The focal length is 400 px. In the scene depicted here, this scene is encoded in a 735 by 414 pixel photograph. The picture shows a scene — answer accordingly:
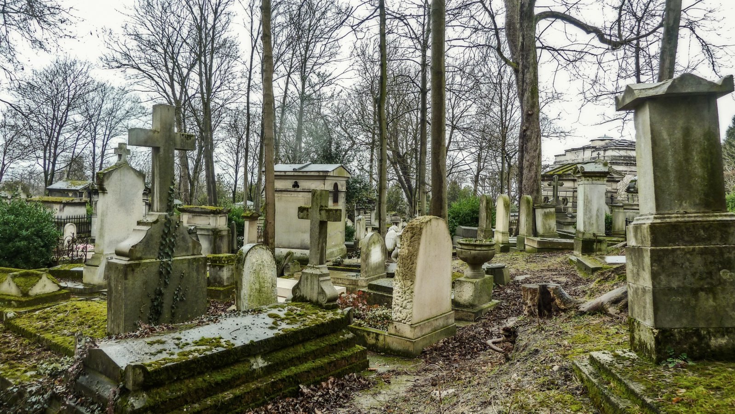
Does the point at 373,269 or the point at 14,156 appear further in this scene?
the point at 14,156

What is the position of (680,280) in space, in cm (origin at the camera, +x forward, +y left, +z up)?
(254, -199, -47)

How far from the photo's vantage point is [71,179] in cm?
2761

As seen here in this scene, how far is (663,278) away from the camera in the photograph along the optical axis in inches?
100

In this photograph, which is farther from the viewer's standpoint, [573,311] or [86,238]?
[86,238]

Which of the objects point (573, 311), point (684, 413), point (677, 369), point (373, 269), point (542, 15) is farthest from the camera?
point (542, 15)

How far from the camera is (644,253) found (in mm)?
2629

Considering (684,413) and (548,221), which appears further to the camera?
(548,221)

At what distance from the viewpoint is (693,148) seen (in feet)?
8.61

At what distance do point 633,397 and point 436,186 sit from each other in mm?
5595

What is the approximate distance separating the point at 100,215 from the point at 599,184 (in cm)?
1202

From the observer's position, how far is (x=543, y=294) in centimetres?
498

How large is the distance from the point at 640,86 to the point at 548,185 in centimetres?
2750

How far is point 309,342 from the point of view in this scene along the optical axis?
4.09 m

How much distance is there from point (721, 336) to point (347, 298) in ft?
18.3

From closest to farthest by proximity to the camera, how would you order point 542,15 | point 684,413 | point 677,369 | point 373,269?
1. point 684,413
2. point 677,369
3. point 373,269
4. point 542,15

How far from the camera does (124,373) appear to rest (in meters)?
2.80

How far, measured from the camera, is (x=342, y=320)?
14.8ft

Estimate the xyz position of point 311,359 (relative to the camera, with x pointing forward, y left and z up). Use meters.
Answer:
(4.00, 0.56, -1.53)

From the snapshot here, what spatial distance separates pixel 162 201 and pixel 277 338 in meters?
2.33

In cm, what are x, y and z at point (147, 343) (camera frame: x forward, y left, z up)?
(324, 179, -111)

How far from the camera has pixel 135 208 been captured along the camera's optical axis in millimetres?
9281

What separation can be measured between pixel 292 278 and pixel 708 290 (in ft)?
27.8
